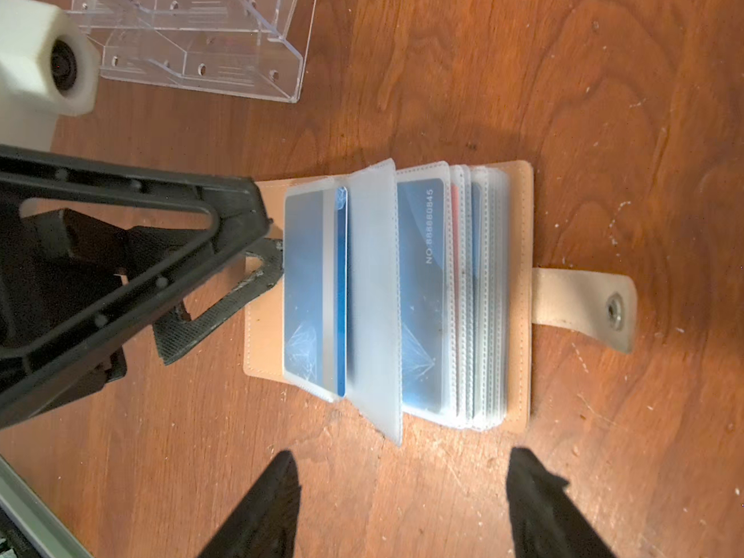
<question>Looking at the image, how far left or right of the fingertips is the blue VIP credit card near (422, 213)? A rough figure will do. Write numbers in words.</question>
<answer>Five millimetres right.</answer>
<question>How far does the TCP still need to travel forward to reach the level of the blue VIP credit card near (422, 213)? A rough figure will do. Write numbers in words.</question>
<answer>Seventy-six millimetres.</answer>
<question>Please report the up or down distance, in the wrist camera image, between the gripper's pointing line and the blue VIP credit card near (422, 213). A rough figure will do. Write numbers in words.</question>
<answer>Thirty-five millimetres up.</answer>
